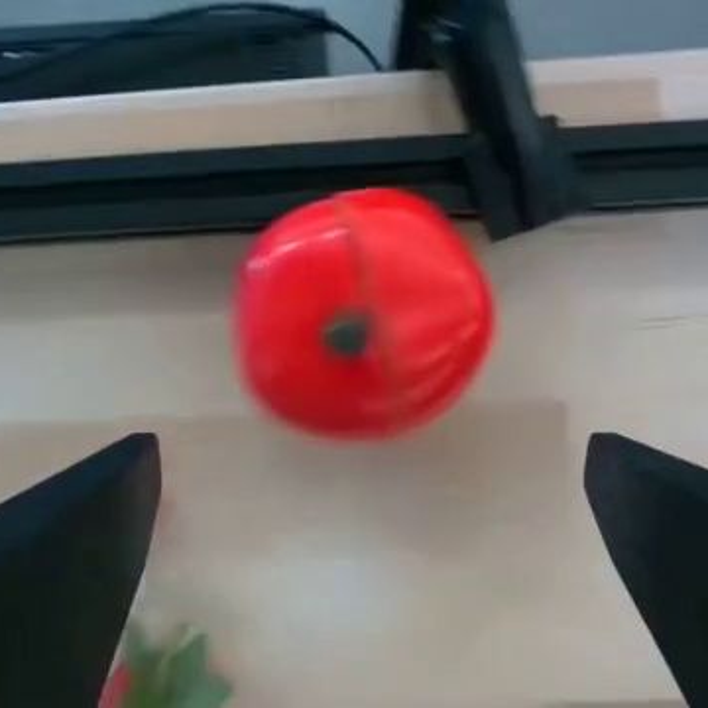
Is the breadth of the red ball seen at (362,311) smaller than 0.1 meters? yep
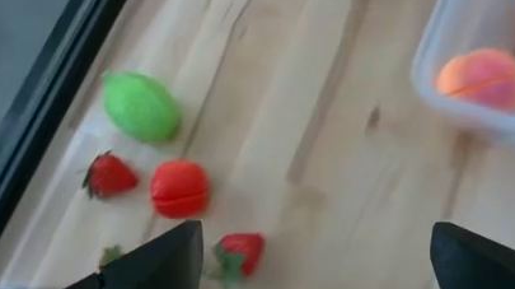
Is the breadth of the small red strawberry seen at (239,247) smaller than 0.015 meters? nope
